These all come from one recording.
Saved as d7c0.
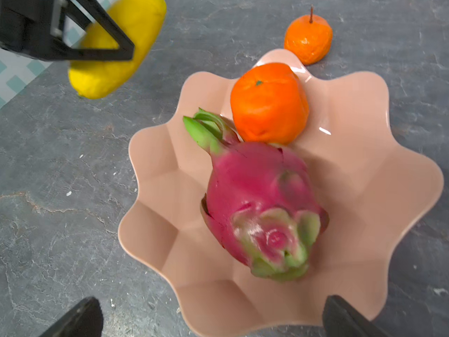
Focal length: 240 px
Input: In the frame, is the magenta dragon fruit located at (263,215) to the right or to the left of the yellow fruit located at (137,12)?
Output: right
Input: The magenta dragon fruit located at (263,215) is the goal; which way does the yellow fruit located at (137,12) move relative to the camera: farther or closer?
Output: closer
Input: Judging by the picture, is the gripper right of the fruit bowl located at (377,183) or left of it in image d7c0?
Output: left
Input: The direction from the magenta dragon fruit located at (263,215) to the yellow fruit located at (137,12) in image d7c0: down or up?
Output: up
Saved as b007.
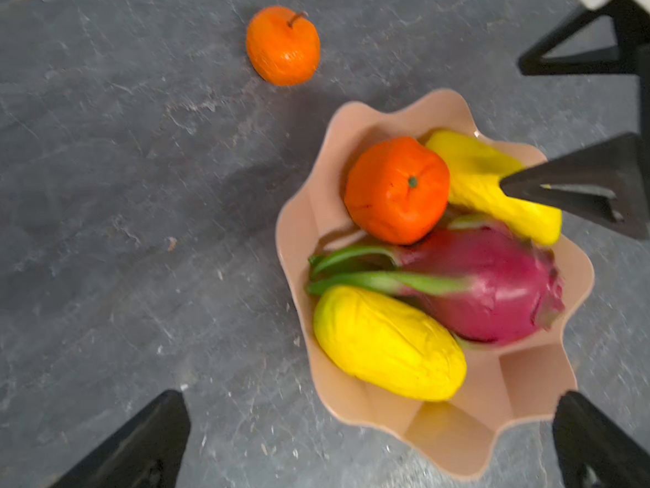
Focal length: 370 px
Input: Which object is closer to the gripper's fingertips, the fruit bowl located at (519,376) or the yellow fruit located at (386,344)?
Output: the yellow fruit
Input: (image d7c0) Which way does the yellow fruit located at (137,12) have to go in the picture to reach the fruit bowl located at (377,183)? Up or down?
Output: down
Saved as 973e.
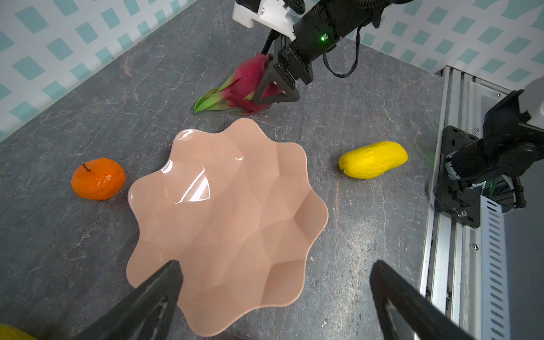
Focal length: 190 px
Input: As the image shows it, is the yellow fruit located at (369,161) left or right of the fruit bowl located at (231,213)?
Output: right
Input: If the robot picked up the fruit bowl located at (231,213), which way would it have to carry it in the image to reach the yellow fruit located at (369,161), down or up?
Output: up
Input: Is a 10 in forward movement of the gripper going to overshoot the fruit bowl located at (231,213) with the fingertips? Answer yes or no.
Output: yes
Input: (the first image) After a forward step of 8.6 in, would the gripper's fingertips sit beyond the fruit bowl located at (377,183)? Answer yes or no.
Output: yes
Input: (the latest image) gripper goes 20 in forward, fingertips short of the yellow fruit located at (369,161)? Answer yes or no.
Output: no
